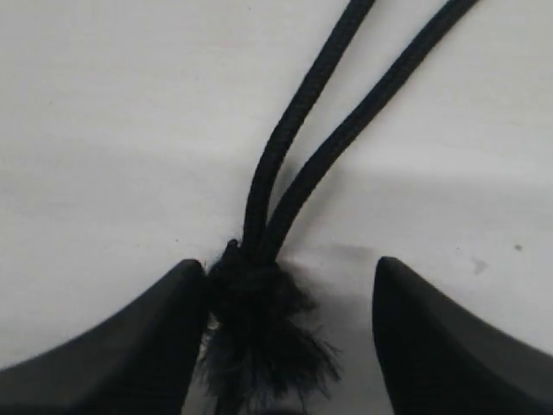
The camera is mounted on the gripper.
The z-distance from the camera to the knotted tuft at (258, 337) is 13.2 centimeters.
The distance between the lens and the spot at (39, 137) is 16.3 centimeters.
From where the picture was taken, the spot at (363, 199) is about 14.4 centimeters away.
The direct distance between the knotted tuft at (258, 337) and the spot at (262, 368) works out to 1.0 centimeters.
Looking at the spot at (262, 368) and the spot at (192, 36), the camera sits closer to the spot at (262, 368).
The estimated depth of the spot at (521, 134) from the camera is 13.9 centimeters.
